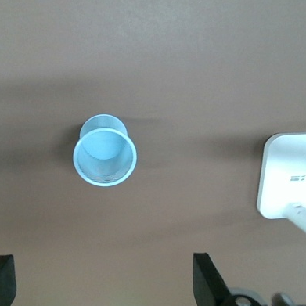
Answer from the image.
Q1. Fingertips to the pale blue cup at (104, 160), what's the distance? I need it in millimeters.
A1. 370 millimeters

